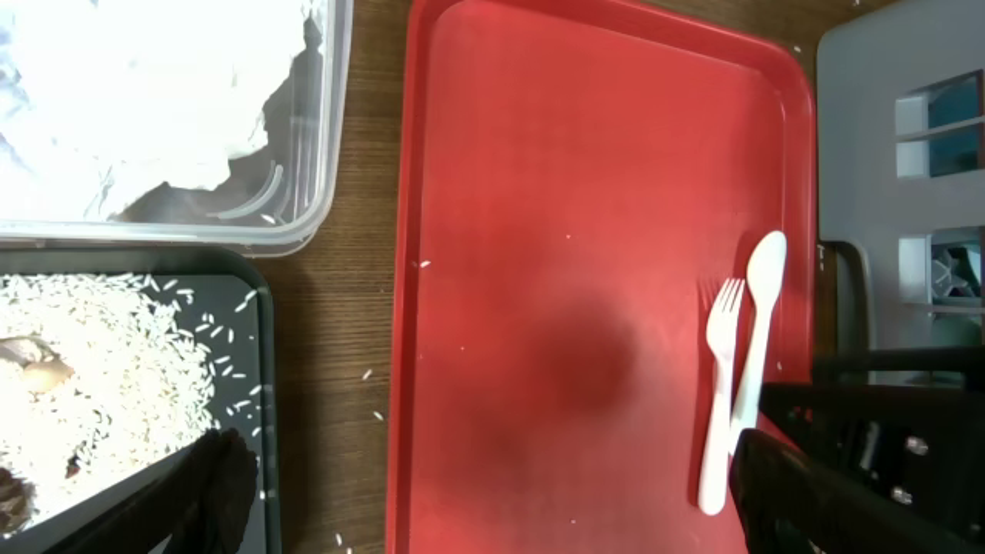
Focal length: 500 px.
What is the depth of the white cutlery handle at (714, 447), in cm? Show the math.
True size ≈ 10.0 cm
Edge pixels: (711, 514), (720, 364)
Apparent size = sqrt((720 - 711)^2 + (514 - 364)^2) = 150 px
Distance = focal length * true size / apparent size = 500 * 10.0 / 150 = 33.3 cm
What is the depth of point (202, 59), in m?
0.21
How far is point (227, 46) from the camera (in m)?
0.21
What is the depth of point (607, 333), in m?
0.31
